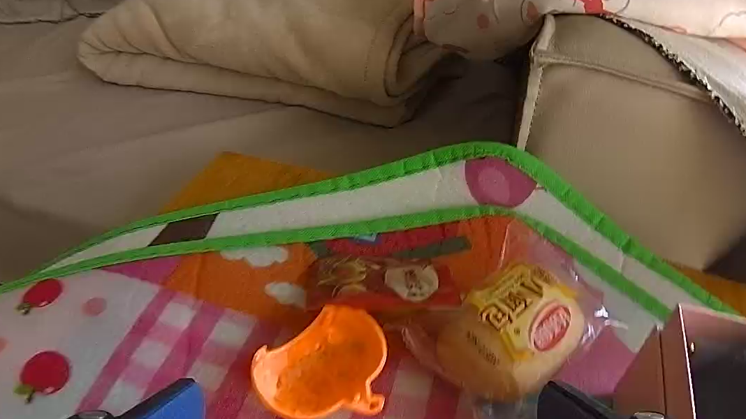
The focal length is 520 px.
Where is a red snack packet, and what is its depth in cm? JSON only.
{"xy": [385, 282], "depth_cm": 28.0}
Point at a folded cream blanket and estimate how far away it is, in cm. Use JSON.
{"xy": [256, 34], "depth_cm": 50.5}
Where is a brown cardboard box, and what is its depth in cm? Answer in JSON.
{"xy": [668, 376], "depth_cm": 17.5}
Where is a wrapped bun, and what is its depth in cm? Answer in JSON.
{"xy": [510, 345], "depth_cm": 21.1}
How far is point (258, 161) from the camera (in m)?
0.386
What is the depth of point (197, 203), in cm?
34.1
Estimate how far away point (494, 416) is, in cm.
22.4
